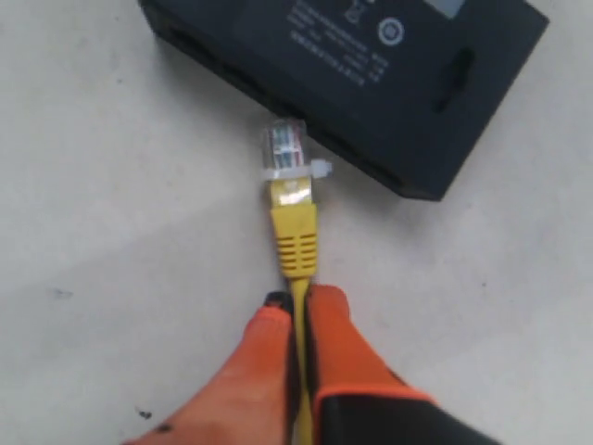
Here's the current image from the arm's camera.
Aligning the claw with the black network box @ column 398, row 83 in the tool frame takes 2.2 cm right and 6.3 cm up.
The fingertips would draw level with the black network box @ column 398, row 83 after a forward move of 0.5 cm.
